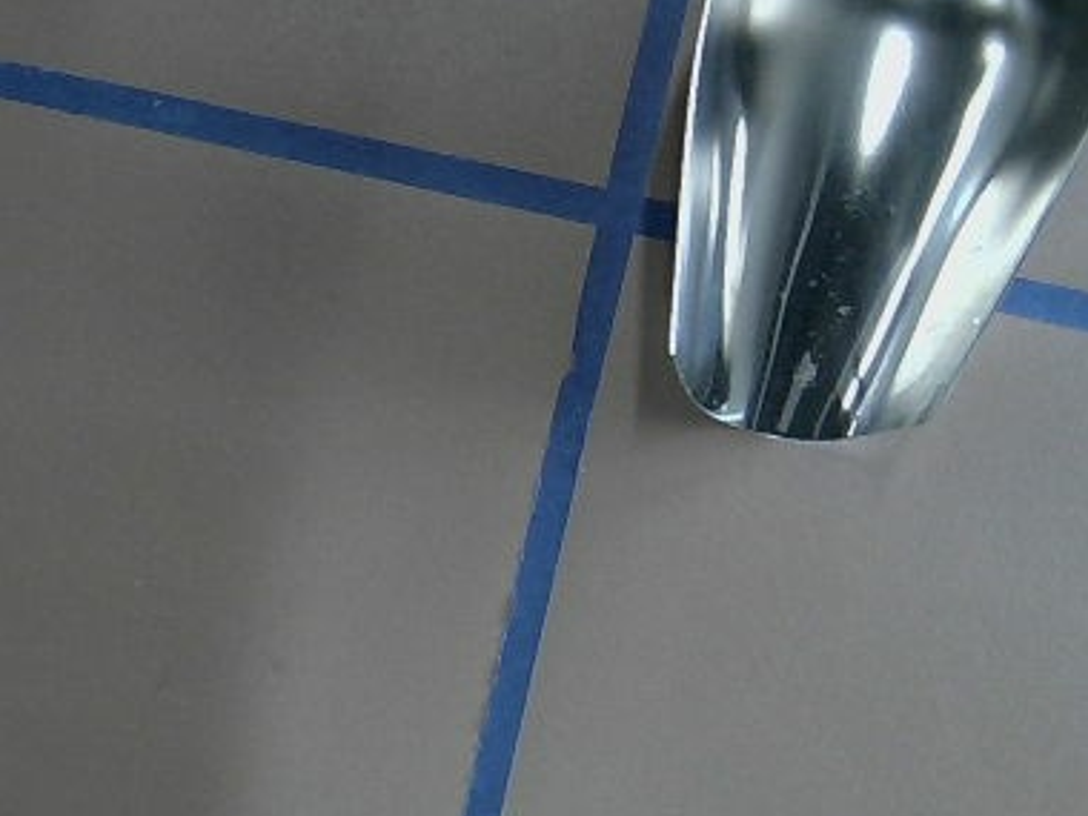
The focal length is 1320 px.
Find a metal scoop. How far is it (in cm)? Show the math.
Position in the image: (897, 124)
Edge pixels: (691, 81), (1070, 170)
Size in the image = sqrt((1070 - 691)**2 + (170 - 81)**2) = 389 px
Actual size ~ 9.3 cm
Depth = focal length * actual size / size in the image = 1320 * 9.3 / 389 = 31.6 cm
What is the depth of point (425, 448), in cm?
35.6
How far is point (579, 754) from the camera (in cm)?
35.8
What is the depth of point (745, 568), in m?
0.35
